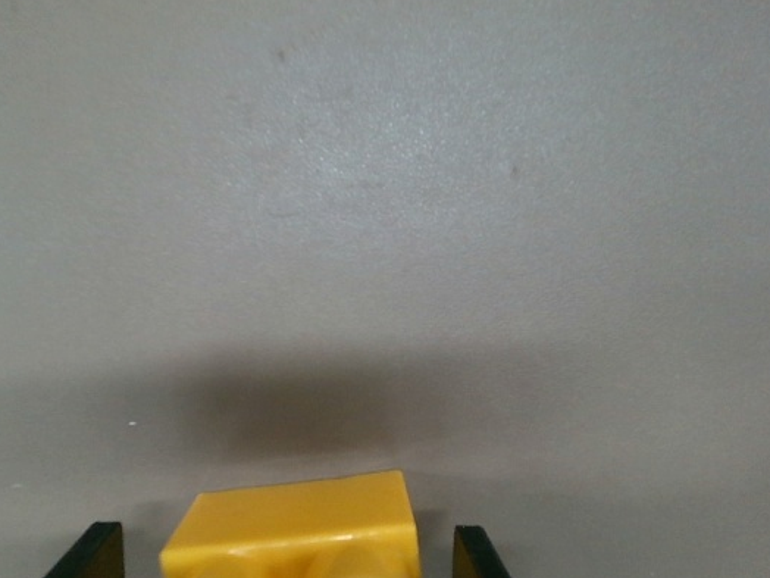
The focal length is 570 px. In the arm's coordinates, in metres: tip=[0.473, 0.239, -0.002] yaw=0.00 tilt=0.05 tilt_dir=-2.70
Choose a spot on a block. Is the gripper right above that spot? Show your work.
Block: pixel (293, 574)
Going straight down, the gripper lands at: (290, 538)
Error right in the image ≈ 0.004 m
Error up in the image ≈ 0.006 m (as if seen from straight overhead; perspective puts the point's pixel below the landing spot)
Image right, in the arm's axes = (cos(yaw), sin(yaw)) = (cos(0.00), sin(0.00)) = (1.000, 0.000)
Image up, in the arm's axes = (-sin(yaw), cos(yaw)) = (0.000, 1.000)
Move = error right · image right + error up · image up = 0.004 · (1.000, 0.000) + 0.006 · (0.000, 1.000) = (0.004, 0.006) m
Goal = tip + move = (0.473, 0.239) + (0.004, 0.006) = (0.477, 0.245) m
Length of the move = √(0.004² + 0.006²) = 0.007 m
Lined up (within 0.02 m)? 0.007 < 0.02, so yes
